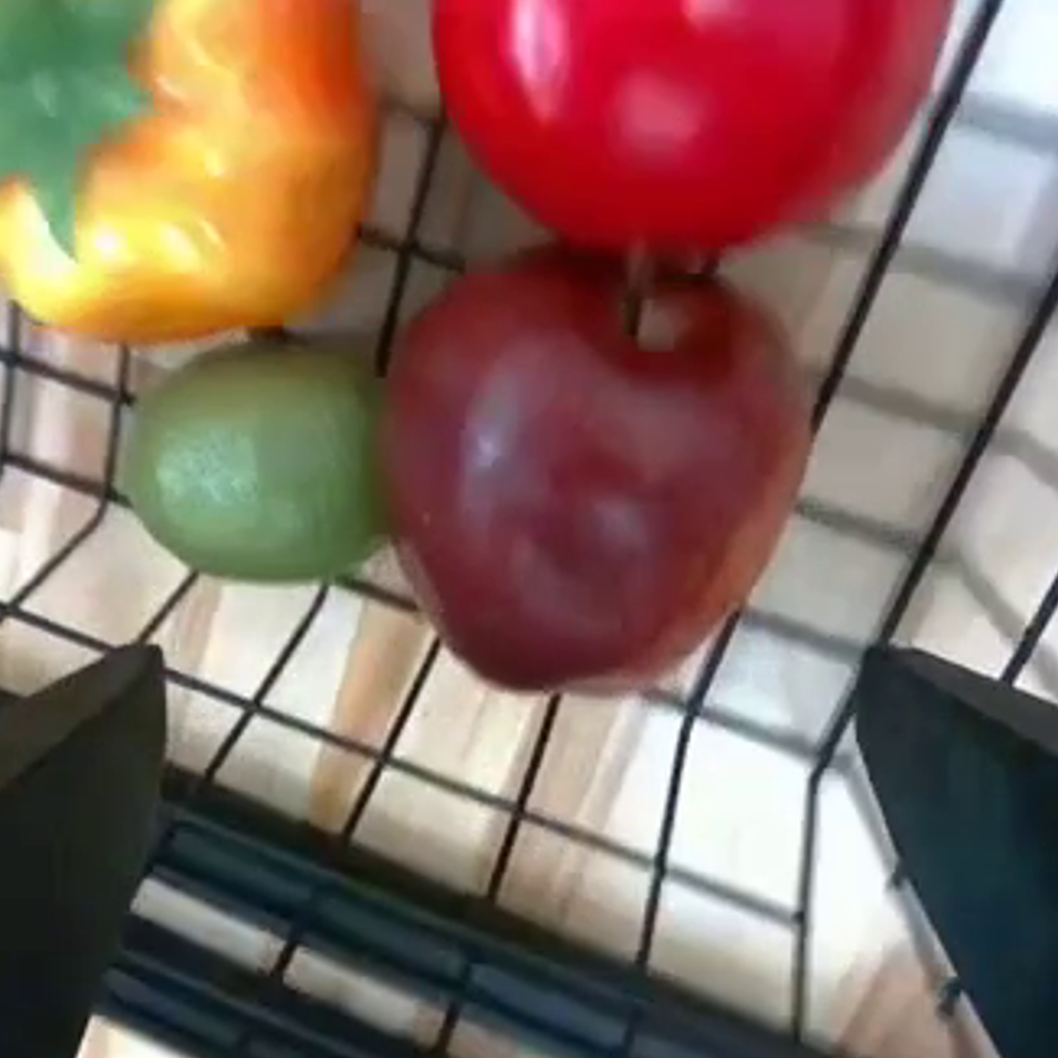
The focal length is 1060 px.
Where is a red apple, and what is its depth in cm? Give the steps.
Pixel: (597, 447)
Edges: (383, 438), (785, 519)
Span in the image = √((785 - 383)² + (519 - 438)²) = 410 px
Actual span ≈ 6.3 cm
Depth = focal length · actual span / span in the image = 1060 · 6.3 / 410 = 16.3 cm
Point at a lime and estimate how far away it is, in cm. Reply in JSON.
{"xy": [252, 450], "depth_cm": 18.4}
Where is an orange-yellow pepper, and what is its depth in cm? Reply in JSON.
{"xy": [135, 76], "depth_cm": 14.6}
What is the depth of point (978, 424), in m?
0.192
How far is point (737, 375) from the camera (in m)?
0.155
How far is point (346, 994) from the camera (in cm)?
27.0
